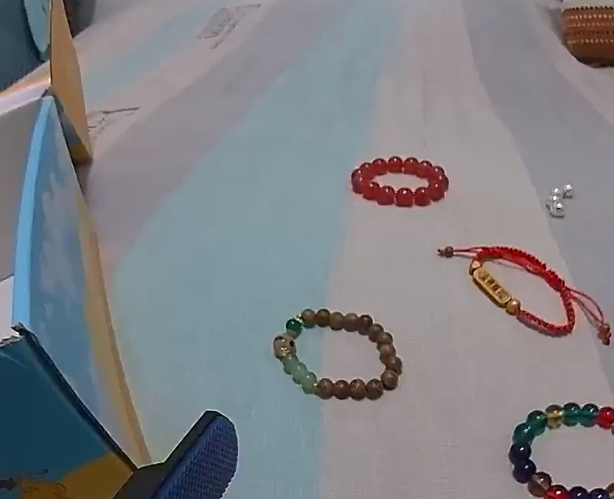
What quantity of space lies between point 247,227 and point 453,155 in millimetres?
199

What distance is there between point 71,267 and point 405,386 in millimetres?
172

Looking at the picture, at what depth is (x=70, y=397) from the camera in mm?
136

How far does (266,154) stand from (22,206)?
0.297m

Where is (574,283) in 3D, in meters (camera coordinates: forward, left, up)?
(0.261, -0.162, -0.019)

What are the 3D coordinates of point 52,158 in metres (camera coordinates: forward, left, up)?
(0.240, 0.146, 0.051)

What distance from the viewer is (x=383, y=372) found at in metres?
0.222

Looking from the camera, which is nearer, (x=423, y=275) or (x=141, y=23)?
(x=423, y=275)

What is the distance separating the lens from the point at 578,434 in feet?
0.597

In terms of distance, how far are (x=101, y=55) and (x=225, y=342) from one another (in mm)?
951

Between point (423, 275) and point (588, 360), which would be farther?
point (423, 275)

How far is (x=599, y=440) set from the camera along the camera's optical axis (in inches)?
6.97

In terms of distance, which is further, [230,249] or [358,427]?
[230,249]

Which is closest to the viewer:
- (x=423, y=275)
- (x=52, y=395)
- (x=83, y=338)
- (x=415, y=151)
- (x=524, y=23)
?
(x=52, y=395)

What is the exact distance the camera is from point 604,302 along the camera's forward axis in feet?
0.802

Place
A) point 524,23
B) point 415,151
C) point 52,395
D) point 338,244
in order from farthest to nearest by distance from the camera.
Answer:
1. point 524,23
2. point 415,151
3. point 338,244
4. point 52,395

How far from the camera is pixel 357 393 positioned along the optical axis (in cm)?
21.7

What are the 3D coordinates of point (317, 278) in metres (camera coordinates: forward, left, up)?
(0.291, -0.006, -0.017)

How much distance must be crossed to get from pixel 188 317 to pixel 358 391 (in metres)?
0.115

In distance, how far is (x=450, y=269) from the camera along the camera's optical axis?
28.3cm

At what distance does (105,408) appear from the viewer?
17.1cm

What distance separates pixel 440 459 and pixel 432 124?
1.233 feet

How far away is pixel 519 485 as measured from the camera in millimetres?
169
